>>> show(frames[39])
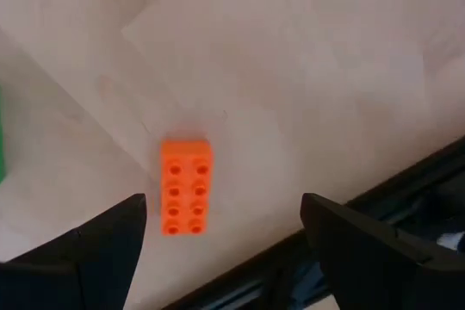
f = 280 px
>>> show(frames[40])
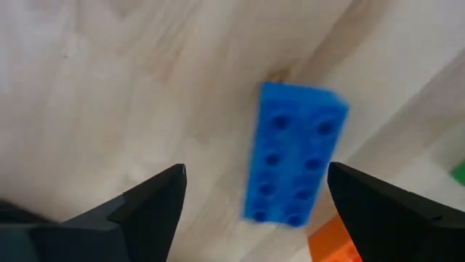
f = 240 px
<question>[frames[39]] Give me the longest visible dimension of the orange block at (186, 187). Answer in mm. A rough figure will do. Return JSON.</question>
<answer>{"result_mm": 65}</answer>
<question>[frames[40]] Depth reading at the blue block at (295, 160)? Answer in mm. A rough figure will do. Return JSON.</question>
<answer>{"result_mm": 97}</answer>
